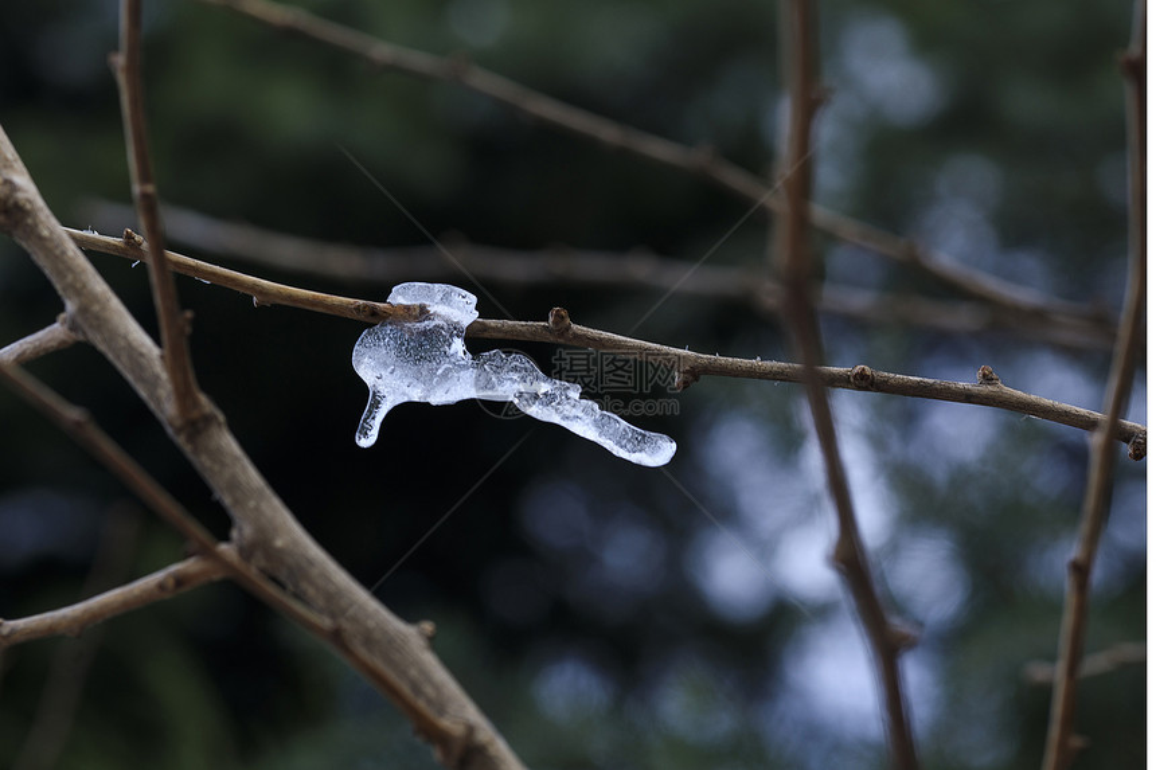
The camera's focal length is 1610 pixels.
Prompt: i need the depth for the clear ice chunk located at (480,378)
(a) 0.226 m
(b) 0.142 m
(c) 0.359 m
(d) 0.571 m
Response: c

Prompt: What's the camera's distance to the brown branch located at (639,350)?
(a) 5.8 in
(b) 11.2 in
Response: b

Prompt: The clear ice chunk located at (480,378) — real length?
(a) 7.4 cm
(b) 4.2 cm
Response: a

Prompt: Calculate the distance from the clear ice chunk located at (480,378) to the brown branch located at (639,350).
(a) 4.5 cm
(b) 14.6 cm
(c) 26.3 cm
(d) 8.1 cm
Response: d

